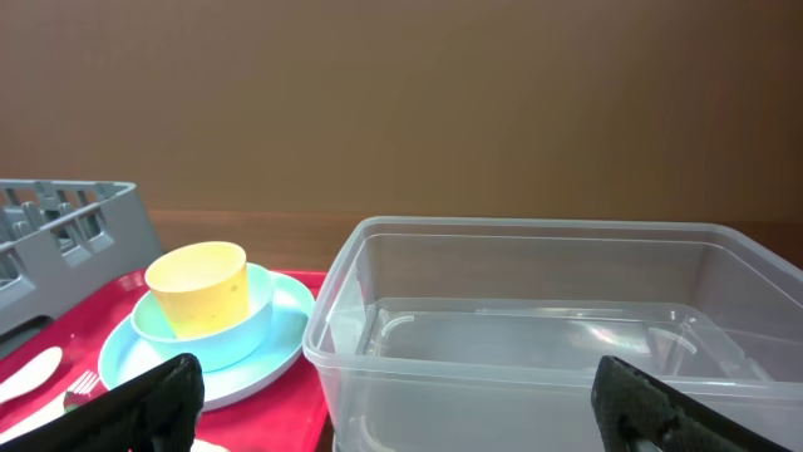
Query: Which sideways direction, left or right, would not bring the gripper nearer to the white spoon at <31, 376> as the camera sees it? Return JSON.
Result: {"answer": "right"}
Query: Would you be wrong to say the white spoon at <31, 376> is in neither the centre nor the right of the picture? Return JSON.
Result: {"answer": "no"}
